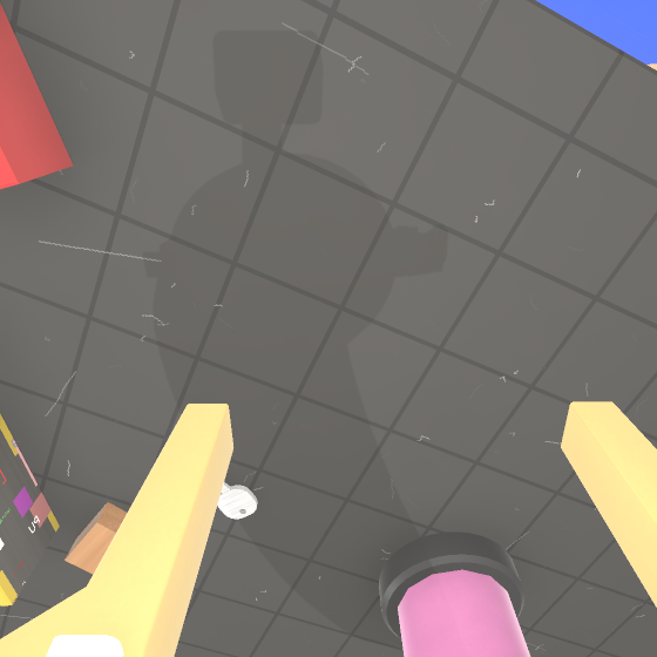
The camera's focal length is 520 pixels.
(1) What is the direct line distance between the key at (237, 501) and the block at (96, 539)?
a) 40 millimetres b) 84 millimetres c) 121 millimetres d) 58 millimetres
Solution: b
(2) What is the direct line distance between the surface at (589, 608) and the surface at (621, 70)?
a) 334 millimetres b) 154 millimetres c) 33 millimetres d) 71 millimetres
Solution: a
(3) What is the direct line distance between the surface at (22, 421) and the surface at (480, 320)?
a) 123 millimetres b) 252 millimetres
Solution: b
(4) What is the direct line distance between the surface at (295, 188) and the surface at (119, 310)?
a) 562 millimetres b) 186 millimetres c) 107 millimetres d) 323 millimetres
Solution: c
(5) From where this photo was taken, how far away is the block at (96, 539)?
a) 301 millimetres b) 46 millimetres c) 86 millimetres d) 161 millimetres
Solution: a
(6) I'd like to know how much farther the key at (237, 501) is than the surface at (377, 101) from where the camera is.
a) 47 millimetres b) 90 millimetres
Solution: b
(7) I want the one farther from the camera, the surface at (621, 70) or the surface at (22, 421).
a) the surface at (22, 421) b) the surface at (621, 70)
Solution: a
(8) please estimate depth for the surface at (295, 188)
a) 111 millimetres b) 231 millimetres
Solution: b
